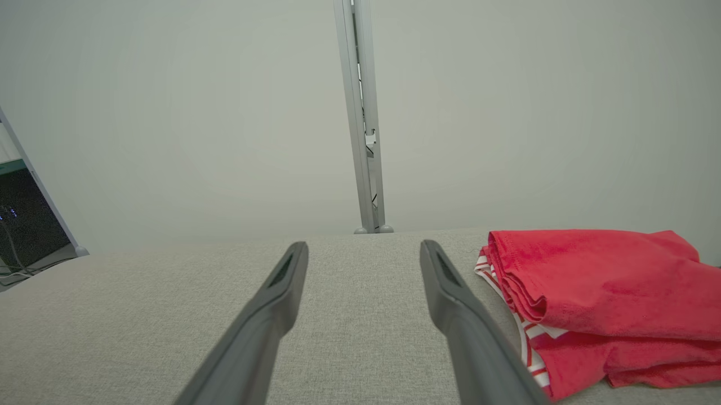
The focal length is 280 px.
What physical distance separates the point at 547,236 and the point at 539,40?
20.30 inches

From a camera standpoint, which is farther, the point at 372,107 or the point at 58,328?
the point at 372,107

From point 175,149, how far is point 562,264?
0.863 metres

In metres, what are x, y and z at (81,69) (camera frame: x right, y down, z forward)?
(-0.691, -0.388, 0.660)

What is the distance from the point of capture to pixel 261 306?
75mm

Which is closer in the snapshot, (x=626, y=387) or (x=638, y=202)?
(x=626, y=387)

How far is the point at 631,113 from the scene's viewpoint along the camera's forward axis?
58.7 centimetres

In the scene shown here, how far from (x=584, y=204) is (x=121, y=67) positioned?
3.920ft

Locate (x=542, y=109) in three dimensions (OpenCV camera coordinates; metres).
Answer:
(0.411, -0.258, 0.609)

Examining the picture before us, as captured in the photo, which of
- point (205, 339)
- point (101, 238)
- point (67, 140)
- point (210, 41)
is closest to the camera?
point (205, 339)

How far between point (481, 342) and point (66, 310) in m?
0.525

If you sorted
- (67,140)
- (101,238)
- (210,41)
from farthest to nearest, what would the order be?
(101,238) → (67,140) → (210,41)

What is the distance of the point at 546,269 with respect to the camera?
24.9 centimetres

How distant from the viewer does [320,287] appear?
33.7 cm

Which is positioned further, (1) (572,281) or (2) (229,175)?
(2) (229,175)

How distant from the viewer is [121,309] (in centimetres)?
34.3

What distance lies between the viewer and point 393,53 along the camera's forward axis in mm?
602

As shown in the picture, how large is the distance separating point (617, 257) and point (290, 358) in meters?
0.304

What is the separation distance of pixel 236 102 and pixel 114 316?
0.533 m

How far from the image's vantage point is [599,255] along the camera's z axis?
0.247 metres

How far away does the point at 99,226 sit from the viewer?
866 mm

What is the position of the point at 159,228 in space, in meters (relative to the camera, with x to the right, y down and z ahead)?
(-0.609, 0.013, 0.843)

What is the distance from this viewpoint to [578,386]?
190 mm
